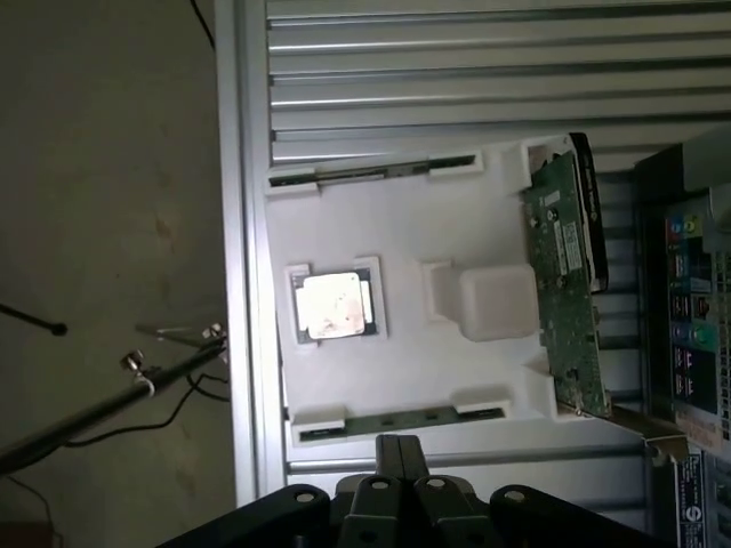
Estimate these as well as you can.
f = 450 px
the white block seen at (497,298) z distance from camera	0.17 m.
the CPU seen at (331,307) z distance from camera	0.30 m.
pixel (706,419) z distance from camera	0.28 m.
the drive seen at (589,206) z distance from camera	0.24 m.
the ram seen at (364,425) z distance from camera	0.30 m.
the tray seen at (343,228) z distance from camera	0.32 m.
